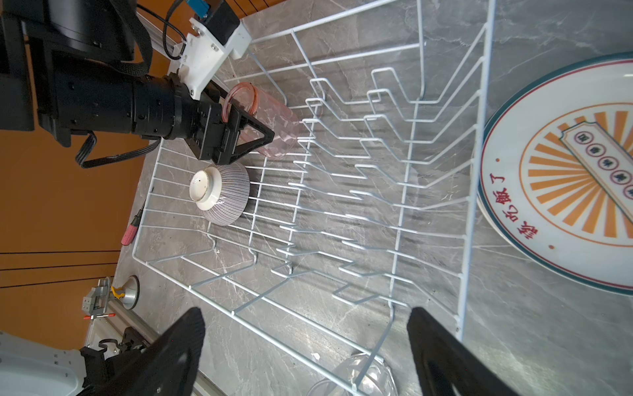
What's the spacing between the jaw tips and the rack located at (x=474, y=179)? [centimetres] 14.7 cm
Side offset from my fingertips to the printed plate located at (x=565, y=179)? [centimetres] 22.7 cm to the right
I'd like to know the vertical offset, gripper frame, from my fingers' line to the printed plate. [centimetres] 0.9 cm up
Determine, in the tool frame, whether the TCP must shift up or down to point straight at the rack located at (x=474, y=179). up
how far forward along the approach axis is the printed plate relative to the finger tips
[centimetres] 11.4 cm
